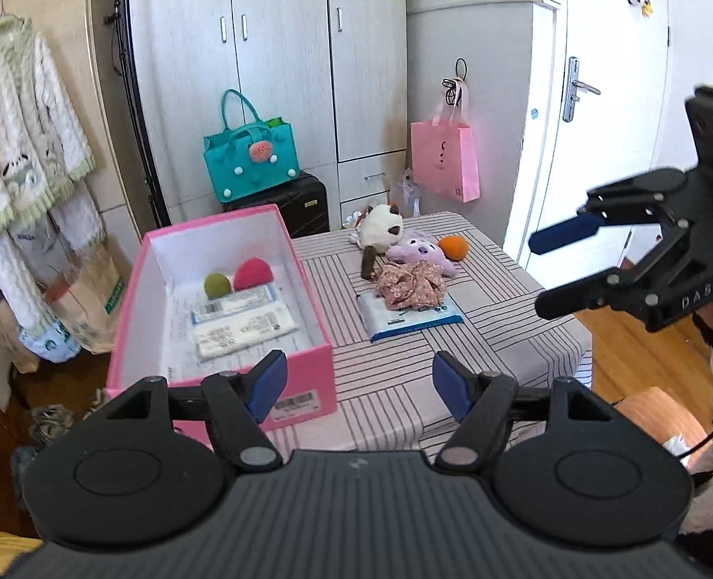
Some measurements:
Distance, the surface at column 140, row 232 to the surface at column 553, row 278? In centimeters, please. Leave out the unit.
175.1
Estimate depth: the surface at column 403, row 83. In centimeters, please. Leave out the unit.
124.0
Roughly how much farther back than the surface at column 160, row 428 is the surface at column 553, row 278? In centimeters, please. Leave out the unit.
123.6
